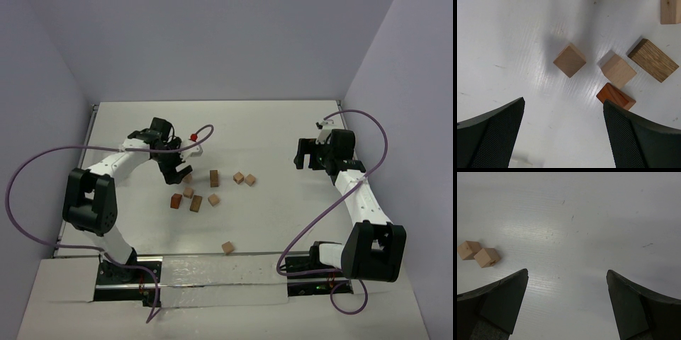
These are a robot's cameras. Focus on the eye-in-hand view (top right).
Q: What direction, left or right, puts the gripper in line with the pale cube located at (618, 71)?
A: Right
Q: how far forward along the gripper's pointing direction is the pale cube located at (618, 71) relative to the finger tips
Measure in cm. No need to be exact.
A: 4 cm
